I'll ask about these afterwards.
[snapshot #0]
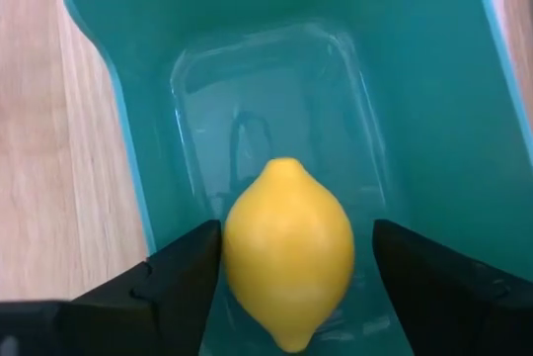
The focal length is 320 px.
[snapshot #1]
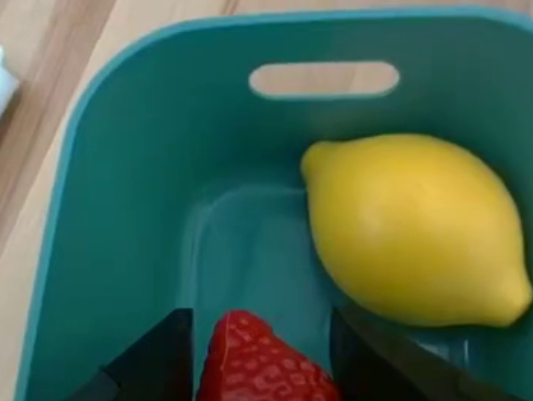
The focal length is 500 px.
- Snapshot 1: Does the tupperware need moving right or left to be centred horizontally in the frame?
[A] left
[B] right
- B
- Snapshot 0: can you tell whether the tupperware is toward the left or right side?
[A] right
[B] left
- A
